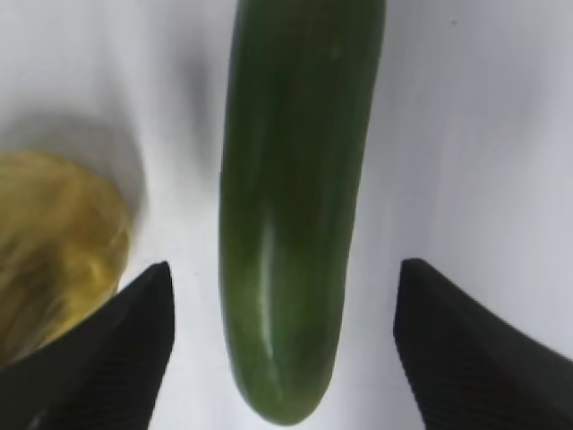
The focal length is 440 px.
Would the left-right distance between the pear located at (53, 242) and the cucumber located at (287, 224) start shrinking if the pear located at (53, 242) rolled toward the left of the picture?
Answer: no
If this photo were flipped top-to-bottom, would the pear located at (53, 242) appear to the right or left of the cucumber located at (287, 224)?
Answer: left
